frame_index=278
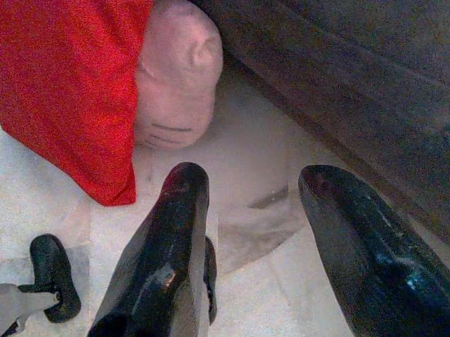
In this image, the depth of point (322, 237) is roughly 8.5 cm.
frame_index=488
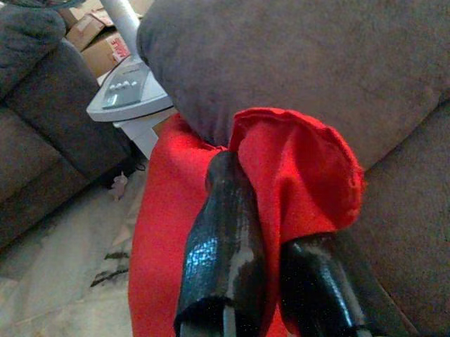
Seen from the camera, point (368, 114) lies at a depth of 19.9 cm.
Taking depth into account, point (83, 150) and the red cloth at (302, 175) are 94.0 cm apart.
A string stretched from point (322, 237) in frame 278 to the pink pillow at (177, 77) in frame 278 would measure 37.2 cm.
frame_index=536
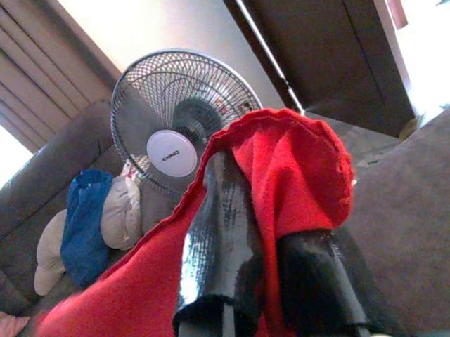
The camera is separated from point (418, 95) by 105.5 cm.
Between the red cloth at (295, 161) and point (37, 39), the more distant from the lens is point (37, 39).
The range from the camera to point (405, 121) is 113.2 cm.
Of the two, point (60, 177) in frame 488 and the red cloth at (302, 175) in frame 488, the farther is point (60, 177) in frame 488.
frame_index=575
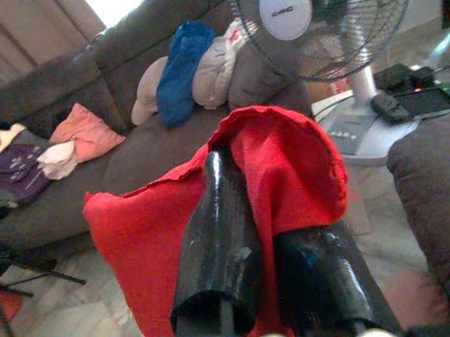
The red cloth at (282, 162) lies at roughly 6.1 cm from the camera.
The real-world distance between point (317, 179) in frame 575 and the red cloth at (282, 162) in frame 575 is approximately 0.8 cm.
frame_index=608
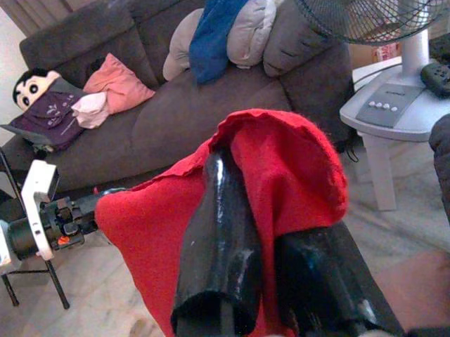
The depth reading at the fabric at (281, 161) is 6.2 cm.
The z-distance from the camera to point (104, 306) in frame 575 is 121.9 cm.
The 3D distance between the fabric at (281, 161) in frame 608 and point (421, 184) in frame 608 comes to 107.0 cm.
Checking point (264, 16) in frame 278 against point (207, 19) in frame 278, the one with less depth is point (264, 16) in frame 278.
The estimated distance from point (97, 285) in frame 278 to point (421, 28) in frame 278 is 70.9 cm.
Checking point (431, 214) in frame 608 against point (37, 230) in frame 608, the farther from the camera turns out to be point (431, 214) in frame 608.
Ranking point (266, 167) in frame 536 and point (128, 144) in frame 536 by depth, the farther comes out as point (128, 144) in frame 536.
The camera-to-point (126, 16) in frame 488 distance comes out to 60.5 cm.
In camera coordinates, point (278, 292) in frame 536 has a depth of 5.8 cm.
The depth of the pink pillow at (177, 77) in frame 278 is 41.2 cm.
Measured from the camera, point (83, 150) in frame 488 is 88.2 cm away.
